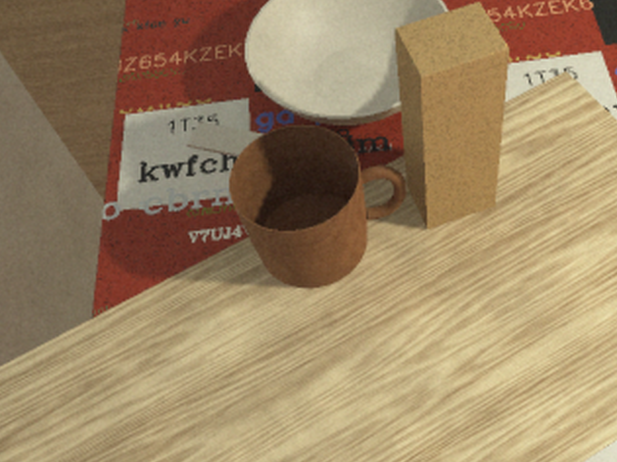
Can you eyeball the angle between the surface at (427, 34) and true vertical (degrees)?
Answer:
Approximately 90°
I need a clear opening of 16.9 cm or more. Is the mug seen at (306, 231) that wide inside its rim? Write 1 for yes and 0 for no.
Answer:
0
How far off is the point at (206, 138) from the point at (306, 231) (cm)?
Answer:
Approximately 21.2 cm
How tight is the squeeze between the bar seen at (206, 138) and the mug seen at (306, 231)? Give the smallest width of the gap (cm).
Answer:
Approximately 5.9 cm
